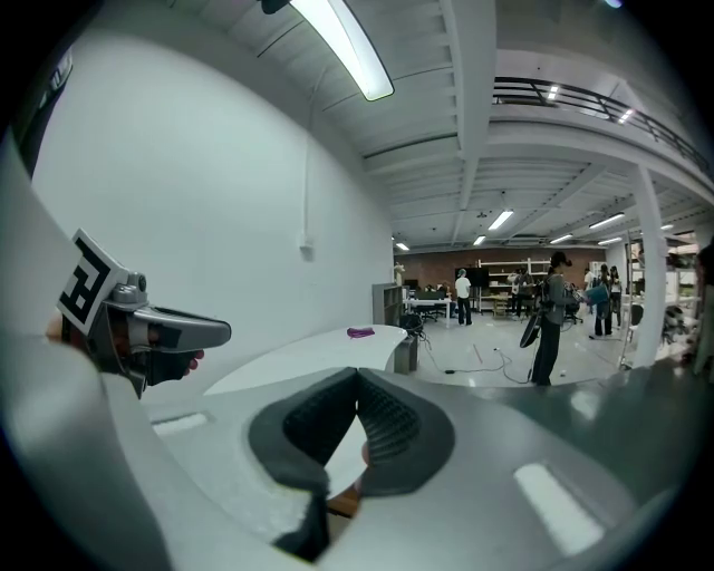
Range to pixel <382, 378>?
Maybe 94 mm.

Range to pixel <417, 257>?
Maybe 5304 mm.

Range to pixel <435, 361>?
Maybe 2509 mm.

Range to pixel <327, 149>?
Maybe 1197 mm.

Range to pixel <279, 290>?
Maybe 839 mm.

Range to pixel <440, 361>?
Maybe 2505 mm.

